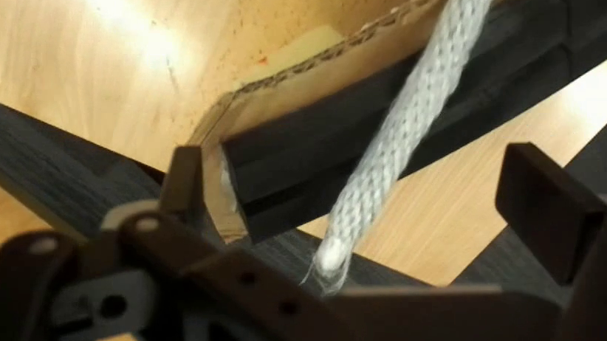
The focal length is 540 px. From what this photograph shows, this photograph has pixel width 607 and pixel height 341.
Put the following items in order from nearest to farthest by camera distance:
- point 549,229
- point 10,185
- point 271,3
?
point 549,229 → point 271,3 → point 10,185

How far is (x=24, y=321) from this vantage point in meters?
0.083

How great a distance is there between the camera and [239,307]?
0.084 metres

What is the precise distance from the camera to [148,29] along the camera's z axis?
379mm

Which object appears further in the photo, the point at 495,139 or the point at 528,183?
the point at 495,139

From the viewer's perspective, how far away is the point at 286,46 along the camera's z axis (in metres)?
0.383

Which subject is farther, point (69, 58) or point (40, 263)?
point (69, 58)

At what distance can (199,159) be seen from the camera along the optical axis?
0.142 meters

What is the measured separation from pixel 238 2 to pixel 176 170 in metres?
0.256

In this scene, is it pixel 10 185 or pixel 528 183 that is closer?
pixel 528 183

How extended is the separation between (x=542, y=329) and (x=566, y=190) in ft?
0.185

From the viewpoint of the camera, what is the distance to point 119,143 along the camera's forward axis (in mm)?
439

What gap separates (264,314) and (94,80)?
0.370 metres

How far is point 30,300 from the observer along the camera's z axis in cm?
8.7

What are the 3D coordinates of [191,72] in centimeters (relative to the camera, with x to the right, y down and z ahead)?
(-8.4, -7.3, 39.8)

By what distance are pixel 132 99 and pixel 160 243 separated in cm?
33.3

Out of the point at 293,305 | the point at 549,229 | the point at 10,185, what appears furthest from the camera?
the point at 10,185

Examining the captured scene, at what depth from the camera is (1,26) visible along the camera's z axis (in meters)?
0.382

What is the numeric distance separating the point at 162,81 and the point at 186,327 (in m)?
0.330

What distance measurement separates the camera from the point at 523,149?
0.515ft

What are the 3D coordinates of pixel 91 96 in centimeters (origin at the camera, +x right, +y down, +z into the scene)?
(-16.6, -5.8, 41.4)

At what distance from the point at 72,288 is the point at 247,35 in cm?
31.1

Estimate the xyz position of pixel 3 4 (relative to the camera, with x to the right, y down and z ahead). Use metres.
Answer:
(-0.216, -0.120, 0.372)
